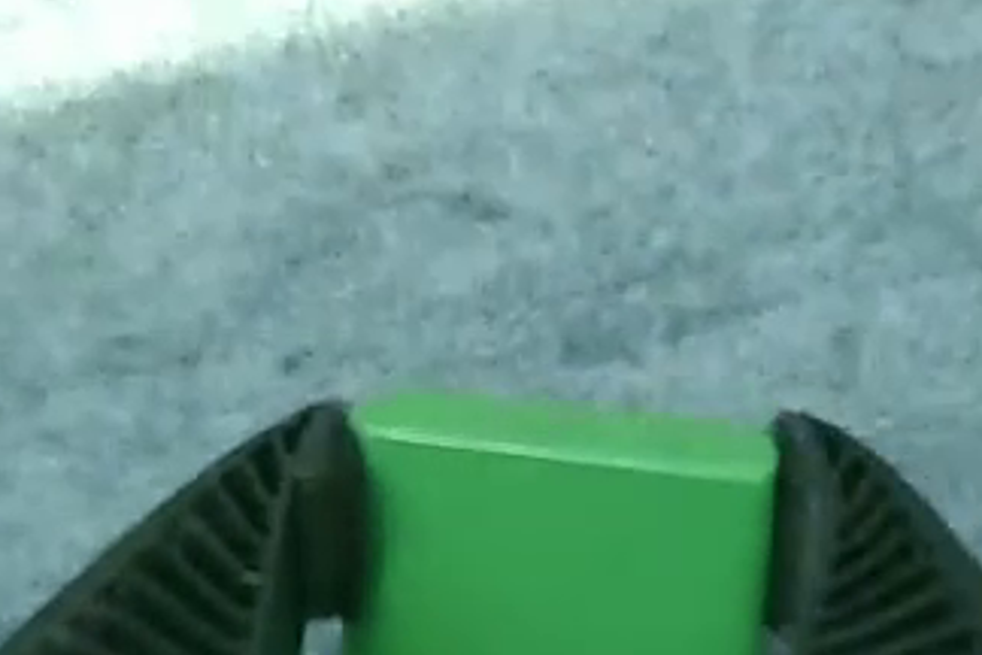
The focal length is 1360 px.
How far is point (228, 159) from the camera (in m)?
0.144
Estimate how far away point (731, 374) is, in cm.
14.1
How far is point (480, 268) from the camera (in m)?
0.142
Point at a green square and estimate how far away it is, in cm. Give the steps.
Pixel: (559, 629)
Opposite edges: (359, 596), (760, 636)
Apparent size = sqrt((760 - 359)^2 + (636 - 596)^2) = 403 px
True size: about 3.5 cm
Depth = focal length * true size / apparent size = 1360 * 3.5 / 403 = 11.8 cm
